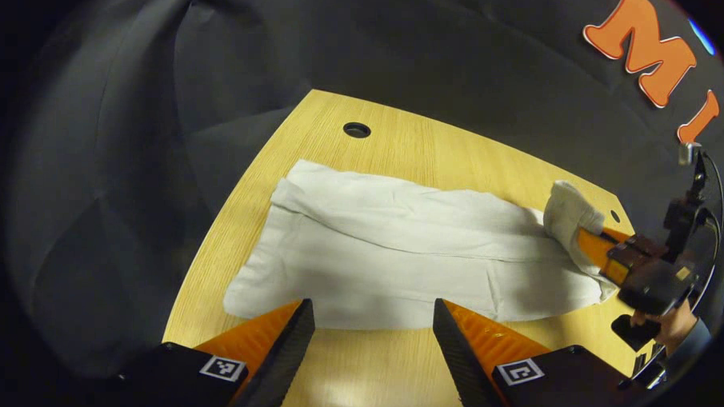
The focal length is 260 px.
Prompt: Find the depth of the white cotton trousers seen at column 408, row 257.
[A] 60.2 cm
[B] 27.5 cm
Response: B

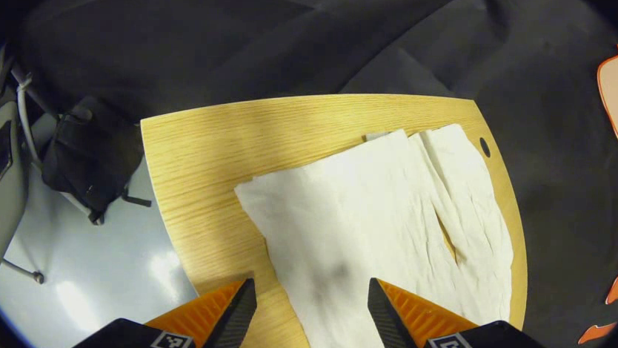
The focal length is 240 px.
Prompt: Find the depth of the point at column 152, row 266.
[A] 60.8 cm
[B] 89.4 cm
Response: B

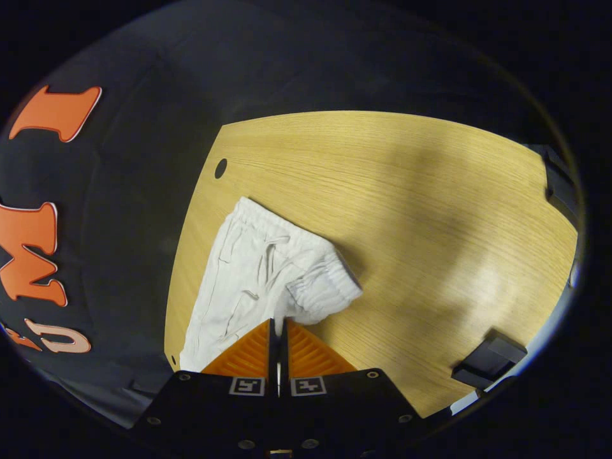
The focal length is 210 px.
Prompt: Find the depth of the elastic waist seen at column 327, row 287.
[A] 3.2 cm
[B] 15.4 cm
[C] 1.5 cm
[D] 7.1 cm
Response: B

